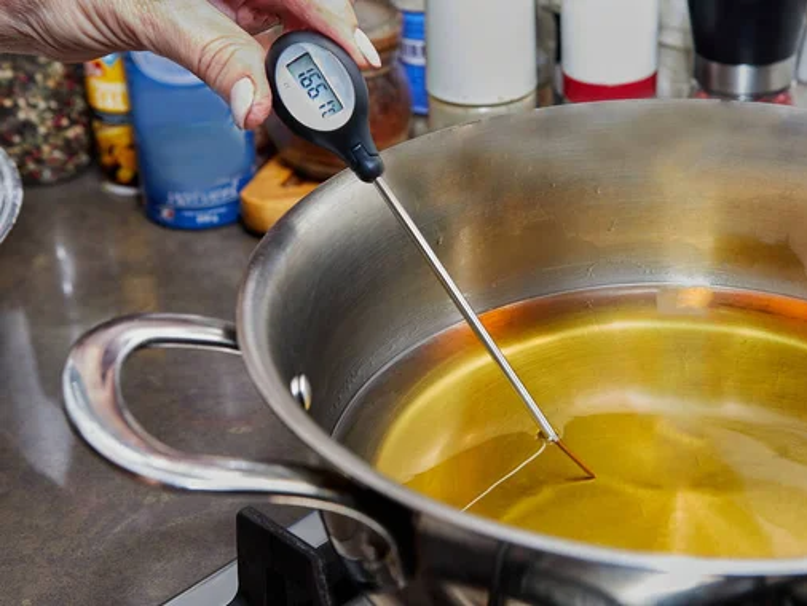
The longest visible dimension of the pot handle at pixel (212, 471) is 13 cm.
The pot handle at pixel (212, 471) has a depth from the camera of 54 cm.
